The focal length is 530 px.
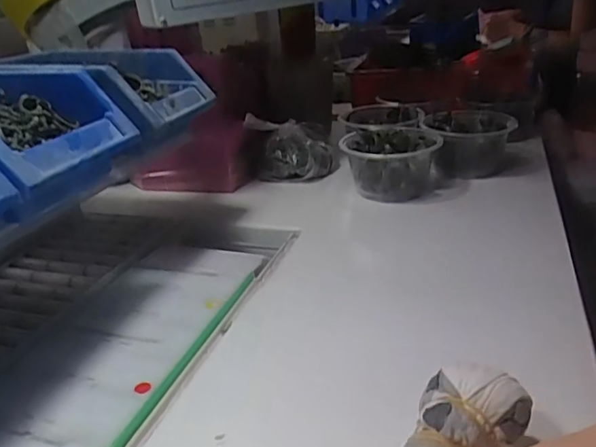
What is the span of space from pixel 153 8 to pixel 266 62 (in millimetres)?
364

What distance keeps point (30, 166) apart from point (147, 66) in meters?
0.246

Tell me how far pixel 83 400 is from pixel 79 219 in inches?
12.27

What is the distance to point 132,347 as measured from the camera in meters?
0.379

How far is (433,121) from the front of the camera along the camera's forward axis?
669mm

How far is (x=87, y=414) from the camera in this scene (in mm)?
323

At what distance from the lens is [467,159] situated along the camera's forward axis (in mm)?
640

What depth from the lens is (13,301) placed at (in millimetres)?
461

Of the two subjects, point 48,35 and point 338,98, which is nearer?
point 48,35

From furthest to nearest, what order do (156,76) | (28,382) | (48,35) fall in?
(48,35) > (156,76) > (28,382)

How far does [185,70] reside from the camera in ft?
1.682

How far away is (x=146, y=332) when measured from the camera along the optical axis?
1.297 ft

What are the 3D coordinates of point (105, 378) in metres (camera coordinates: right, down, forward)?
(-0.128, 0.103, 0.352)

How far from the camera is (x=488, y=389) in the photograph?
0.267m

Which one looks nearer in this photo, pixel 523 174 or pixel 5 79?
pixel 5 79

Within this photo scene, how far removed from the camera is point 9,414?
0.327 m

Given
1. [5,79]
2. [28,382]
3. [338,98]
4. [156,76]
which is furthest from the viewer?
[338,98]

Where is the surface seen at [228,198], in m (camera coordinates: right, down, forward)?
(-0.085, -0.031, 0.641)

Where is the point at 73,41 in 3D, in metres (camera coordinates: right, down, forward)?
(-0.292, -0.237, 0.687)

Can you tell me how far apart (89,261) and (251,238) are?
0.534 feet

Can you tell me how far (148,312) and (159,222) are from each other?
0.193 m

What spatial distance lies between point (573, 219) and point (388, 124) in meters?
0.333

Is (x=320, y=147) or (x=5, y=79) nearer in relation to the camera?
(x=5, y=79)
